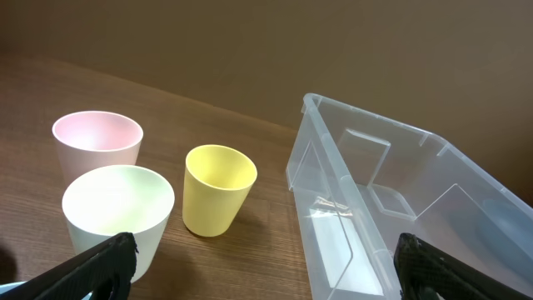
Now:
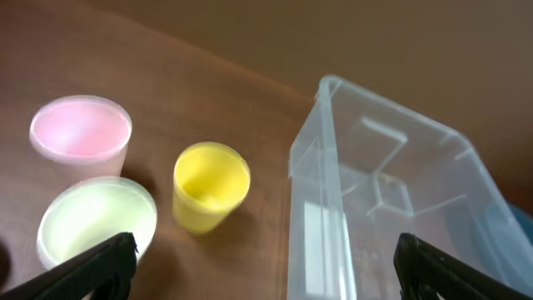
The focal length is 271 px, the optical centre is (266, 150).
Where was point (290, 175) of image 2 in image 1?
[290, 187]
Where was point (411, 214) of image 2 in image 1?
[414, 218]
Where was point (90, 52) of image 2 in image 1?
[92, 100]
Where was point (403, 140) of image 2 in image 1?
[388, 145]
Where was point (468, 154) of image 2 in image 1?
[448, 149]
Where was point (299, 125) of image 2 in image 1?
[290, 151]
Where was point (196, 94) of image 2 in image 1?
[192, 129]
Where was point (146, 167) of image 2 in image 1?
hidden
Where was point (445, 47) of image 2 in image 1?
[402, 72]
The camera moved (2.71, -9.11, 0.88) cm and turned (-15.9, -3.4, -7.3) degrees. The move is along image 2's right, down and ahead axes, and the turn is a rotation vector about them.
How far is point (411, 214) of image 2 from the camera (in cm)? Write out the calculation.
Same point in image 1: (414, 218)
Lens distortion: small
Corrected for the turn = (414, 218) rotated by (15.9, 3.4, 7.3) degrees = (424, 162)
Parallax in y = 162 - 214 = -52 px
Pixels from centre = 162 - 150 = 12 px
Depth = (focal length * move down - pixels from centre * move ahead) / parallax = (271 * (-9.11) - 12 * 0.88) / (-52) = (-2468.81 - 10.56) / (-52) = -2479.37 / (-52) = 47.7 cm
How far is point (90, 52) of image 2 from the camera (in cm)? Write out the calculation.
Same point in image 1: (92, 100)
Lens distortion: small
Corrected for the turn = (92, 100) rotated by (15.9, 3.4, 7.3) degrees = (110, -4)
Parallax in y = -4 - 52 = -56 px
Pixels from centre = -4 - 150 = -154 px
Depth = (focal length * move down - pixels from centre * move ahead) / parallax = (271 * (-9.11) - (-154) * 0.88) / (-56) = (-2468.81 - (-135.52)) / (-56) = -2333.29 / (-56) = 41.7 cm
